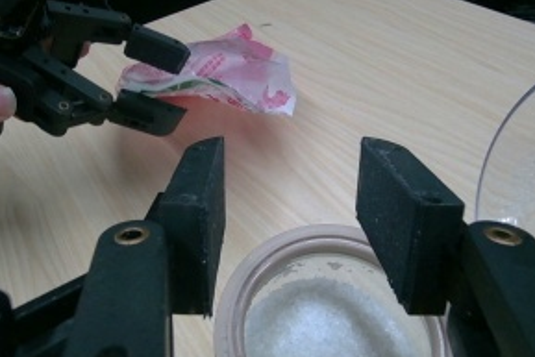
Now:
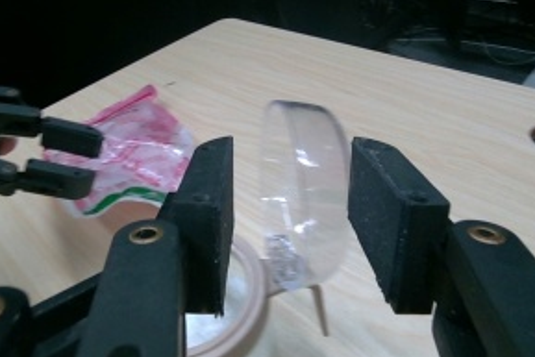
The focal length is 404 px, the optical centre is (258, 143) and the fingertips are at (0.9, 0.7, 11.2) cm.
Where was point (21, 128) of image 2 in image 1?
[108, 35]
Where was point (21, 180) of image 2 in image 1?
[114, 110]
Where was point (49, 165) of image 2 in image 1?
[142, 98]
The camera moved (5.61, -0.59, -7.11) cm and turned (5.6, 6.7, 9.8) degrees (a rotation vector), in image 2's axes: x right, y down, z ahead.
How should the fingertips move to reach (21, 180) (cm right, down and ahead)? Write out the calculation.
Same point in image 1: (114, 110)
Lens distortion: small
With the camera's turn undone = (114, 110) rotated by (-5.6, -6.7, -9.8) degrees = (58, 179)
Shift in x = 58 - 21 = 37 px
Pixels from centre = 58 - 258 = -200 px
Depth = (focal length · move right - pixels from centre · move ahead) / shift = (404 · 5.61 - (-200) · (-7.11)) / 37 = (2266.44 - 1422) / 37 = 844.44 / 37 = 22.8 cm
Right of the camera = (x - centre x) · depth / focal length = (21 - 258) · 22.8 / 404 = -13.4 cm
Down from the camera = (y - centre y) · depth / focal length = (180 - 143) · 22.8 / 404 = 2.1 cm
Offset = (right, down, depth) - fingertips = (-13.4, 2.1, 22.8) - (0.9, 0.7, 11.2) = (-14.3, 1.4, 11.6) cm
Between the fingers? no
